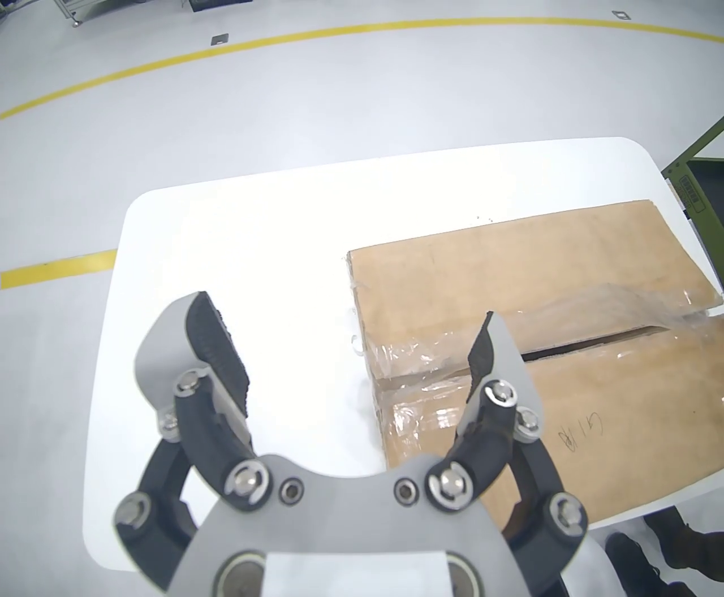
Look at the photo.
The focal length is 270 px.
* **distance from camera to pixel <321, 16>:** 164.2 cm
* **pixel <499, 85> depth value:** 140.9 cm
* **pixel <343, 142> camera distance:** 130.1 cm
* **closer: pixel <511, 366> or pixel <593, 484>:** pixel <511, 366>
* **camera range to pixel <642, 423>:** 18.5 cm
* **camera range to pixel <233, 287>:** 42.1 cm
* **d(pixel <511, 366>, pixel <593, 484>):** 17.8 cm
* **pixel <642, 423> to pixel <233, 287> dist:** 48.3 cm
